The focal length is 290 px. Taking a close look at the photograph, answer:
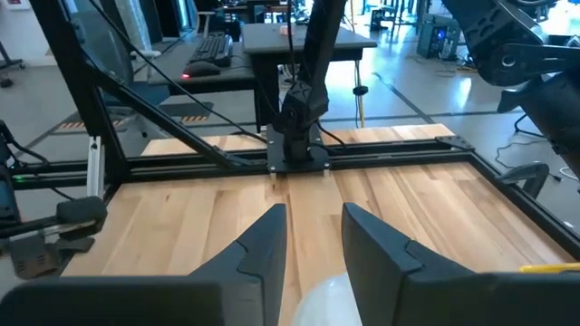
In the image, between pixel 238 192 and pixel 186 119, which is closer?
pixel 238 192

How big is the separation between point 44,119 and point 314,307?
12.267 ft

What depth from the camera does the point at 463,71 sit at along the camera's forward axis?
3961 millimetres

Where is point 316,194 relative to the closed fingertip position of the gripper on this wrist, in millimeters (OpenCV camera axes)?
(43, 36, 432)

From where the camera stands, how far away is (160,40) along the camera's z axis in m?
5.104

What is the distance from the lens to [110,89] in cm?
48.7

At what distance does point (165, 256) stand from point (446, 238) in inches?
16.56

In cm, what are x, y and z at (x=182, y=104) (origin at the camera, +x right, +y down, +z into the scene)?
(-114.2, -65.5, 319.5)

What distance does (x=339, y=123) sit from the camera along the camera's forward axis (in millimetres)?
2750

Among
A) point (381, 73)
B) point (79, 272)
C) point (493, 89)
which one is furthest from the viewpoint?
point (381, 73)

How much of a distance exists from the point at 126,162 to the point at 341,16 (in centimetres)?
47.7

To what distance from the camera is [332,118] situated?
9.337ft

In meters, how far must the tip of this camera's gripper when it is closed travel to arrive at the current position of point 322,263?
0.327

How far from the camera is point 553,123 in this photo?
297mm

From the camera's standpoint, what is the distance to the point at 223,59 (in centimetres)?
104.5

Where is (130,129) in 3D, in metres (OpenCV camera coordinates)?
(-1.331, -0.294, 2.473)

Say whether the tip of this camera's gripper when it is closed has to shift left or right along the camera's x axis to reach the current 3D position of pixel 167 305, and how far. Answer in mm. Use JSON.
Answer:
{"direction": "left", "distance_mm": 25}

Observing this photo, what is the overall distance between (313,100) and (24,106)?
4.120 m

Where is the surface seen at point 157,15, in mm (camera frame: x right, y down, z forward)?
(-2222, -2541, 4973)

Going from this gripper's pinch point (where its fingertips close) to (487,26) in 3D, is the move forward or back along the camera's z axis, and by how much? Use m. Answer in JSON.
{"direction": "forward", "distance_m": 0.195}

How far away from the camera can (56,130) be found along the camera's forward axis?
2.720 m

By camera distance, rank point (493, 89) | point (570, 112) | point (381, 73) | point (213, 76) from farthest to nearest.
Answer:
point (381, 73) → point (493, 89) → point (213, 76) → point (570, 112)

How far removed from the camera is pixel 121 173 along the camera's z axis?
57.7 cm

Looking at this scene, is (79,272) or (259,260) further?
(79,272)

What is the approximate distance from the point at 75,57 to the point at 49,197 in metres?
0.282

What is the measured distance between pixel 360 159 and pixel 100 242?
19.14 inches

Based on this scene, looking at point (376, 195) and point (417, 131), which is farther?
point (417, 131)
